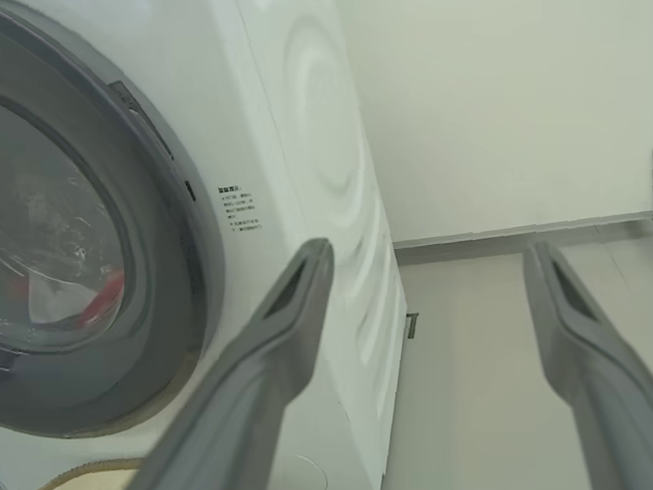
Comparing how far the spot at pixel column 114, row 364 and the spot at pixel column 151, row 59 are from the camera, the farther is the spot at pixel column 114, row 364.
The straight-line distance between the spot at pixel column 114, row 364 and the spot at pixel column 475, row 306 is 68cm.
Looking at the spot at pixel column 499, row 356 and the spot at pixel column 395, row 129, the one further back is the spot at pixel column 395, row 129.
